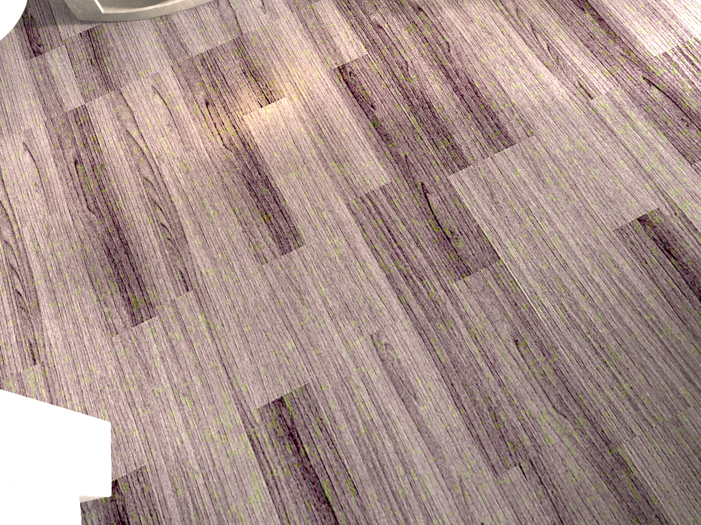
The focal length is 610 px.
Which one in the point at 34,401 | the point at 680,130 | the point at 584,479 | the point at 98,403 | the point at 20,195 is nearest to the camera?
the point at 34,401

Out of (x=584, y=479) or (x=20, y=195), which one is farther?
(x=20, y=195)

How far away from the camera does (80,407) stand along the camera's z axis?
4.20 feet

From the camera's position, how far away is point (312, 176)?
4.77 ft

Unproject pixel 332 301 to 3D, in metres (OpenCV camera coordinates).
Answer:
(-0.04, 0.14, 1.32)

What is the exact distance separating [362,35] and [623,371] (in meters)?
1.04

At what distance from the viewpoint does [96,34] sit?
1722mm

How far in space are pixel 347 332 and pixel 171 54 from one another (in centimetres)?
93

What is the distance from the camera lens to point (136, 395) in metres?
1.28

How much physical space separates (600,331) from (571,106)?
55 cm

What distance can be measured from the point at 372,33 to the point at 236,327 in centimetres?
85

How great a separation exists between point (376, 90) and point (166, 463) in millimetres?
988

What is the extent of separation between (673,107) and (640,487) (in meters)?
0.86

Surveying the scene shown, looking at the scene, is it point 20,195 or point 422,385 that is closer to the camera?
point 422,385

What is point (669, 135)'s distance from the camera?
1397 mm

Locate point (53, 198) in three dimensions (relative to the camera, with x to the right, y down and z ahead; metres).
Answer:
(-0.74, -0.10, 1.51)

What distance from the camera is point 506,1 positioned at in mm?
1612

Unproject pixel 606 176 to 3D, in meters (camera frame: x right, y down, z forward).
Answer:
(0.58, -0.14, 1.37)

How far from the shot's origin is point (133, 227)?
1446 millimetres

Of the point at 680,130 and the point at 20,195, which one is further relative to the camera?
the point at 20,195

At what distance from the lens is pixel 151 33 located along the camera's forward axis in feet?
5.58

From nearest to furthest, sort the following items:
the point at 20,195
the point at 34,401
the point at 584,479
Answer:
1. the point at 34,401
2. the point at 584,479
3. the point at 20,195

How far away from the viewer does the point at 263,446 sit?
121 centimetres
